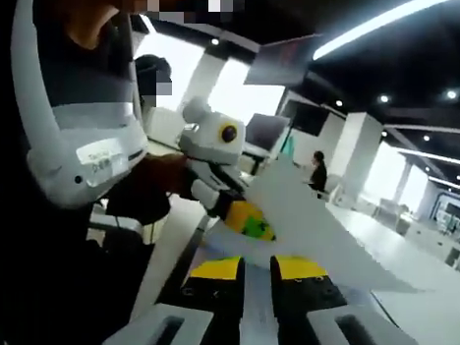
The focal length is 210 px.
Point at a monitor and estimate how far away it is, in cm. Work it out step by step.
Location: (264, 130)
Opposite edges: (256, 147), (272, 116)
Size in pixels = sqrt((272 - 256)^2 + (147 - 116)^2) = 35 px
Real size ≈ 22.9 cm
Depth = focal length * real size / size in pixels = 210 * 22.9 / 35 = 137.4 cm
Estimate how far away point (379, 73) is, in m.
2.985
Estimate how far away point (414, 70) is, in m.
2.374
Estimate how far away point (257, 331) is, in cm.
17.2
